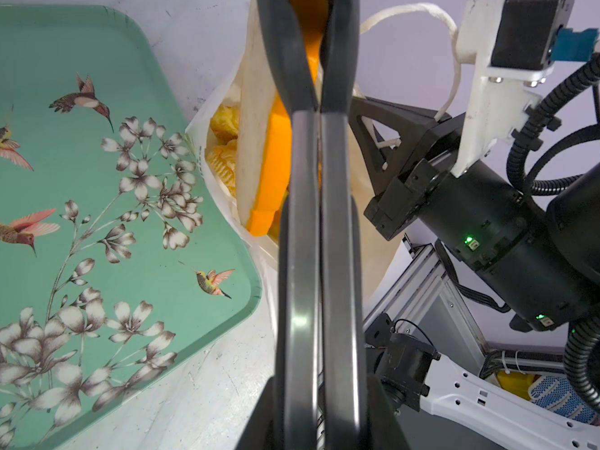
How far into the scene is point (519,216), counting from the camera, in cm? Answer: 18.2 cm
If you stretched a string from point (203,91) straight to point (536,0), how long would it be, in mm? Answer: 459 mm
